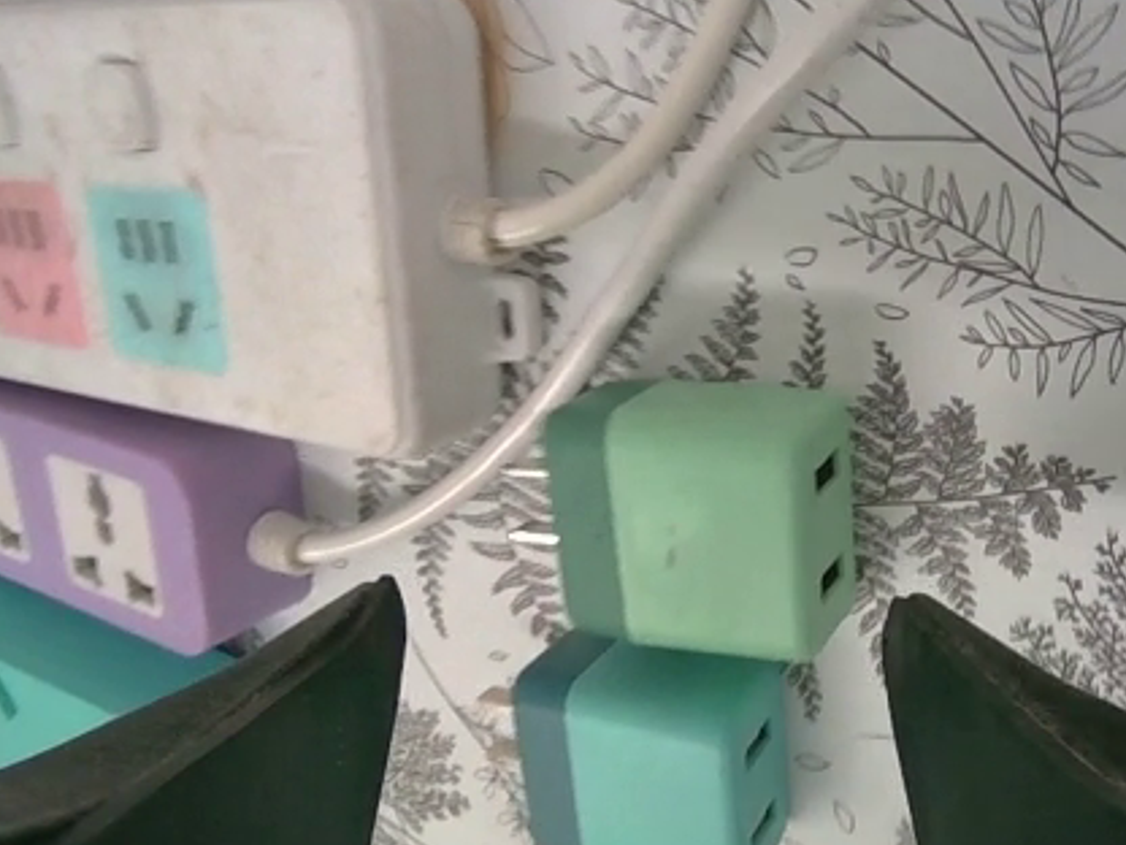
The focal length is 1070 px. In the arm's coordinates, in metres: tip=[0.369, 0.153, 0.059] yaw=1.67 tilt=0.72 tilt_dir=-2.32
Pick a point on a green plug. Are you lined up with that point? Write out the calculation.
Green plug: pixel (702, 521)
Going straight down, the gripper lands at: (708, 561)
Offset right in the image ≈ -0.001 m
Offset up in the image ≈ 0.006 m
Image right, in the arm's axes = (cos(yaw), sin(yaw)) = (cos(1.67), sin(1.67)) = (-0.099, 0.995)
Image up, in the arm's axes = (-sin(yaw), cos(yaw)) = (-0.995, -0.099)
Move = offset right * image right + offset up * image up = -0.001 * (-0.099, 0.995) + 0.006 * (-0.995, -0.099) = (-0.006, -0.002) m
Goal = tip + move = (0.369, 0.153) + (-0.006, -0.002) = (0.363, 0.151) m
Length of the move = sqrt((-0.006)^2 + (-0.002)^2) = 0.006 m
Lined up (within 0.02 m)? 0.006 < 0.02, so yes
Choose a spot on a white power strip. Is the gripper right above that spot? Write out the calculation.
White power strip: pixel (139, 209)
Going straight down, the gripper lands at: (708, 561)
Offset right in the image ≈ -0.117 m
Offset up in the image ≈ 0.048 m
Image right, in the arm's axes = (cos(yaw), sin(yaw)) = (cos(1.67), sin(1.67)) = (-0.099, 0.995)
Image up, in the arm's axes = (-sin(yaw), cos(yaw)) = (-0.995, -0.099)
Move = offset right * image right + offset up * image up = -0.117 * (-0.099, 0.995) + 0.048 * (-0.995, -0.099) = (-0.036, -0.121) m
Goal = tip + move = (0.369, 0.153) + (-0.036, -0.121) = (0.333, 0.032) m
Length of the move = sqrt((-0.036)^2 + (-0.121)^2) = 0.126 m
Lined up (within 0.02 m)? 0.126 >= 0.02, so no
